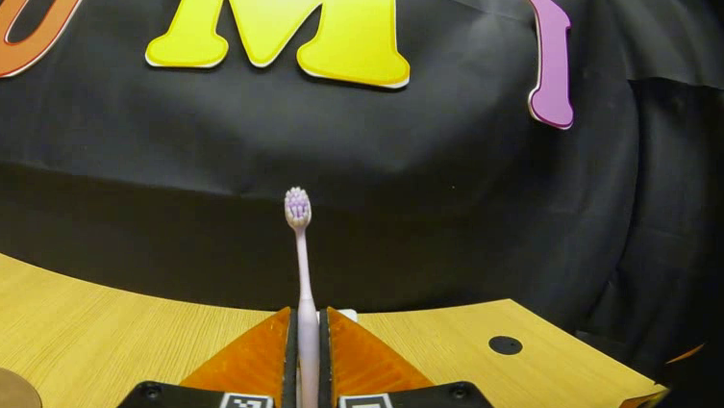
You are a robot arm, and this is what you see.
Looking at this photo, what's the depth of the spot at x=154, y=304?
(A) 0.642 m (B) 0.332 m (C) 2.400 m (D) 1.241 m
B
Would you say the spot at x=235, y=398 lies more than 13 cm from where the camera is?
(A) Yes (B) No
B
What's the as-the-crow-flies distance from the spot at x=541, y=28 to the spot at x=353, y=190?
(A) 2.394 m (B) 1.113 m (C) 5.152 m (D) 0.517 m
D
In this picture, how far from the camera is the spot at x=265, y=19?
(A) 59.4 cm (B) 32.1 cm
B
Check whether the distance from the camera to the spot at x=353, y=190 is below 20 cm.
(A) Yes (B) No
B
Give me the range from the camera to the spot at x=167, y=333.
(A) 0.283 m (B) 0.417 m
A
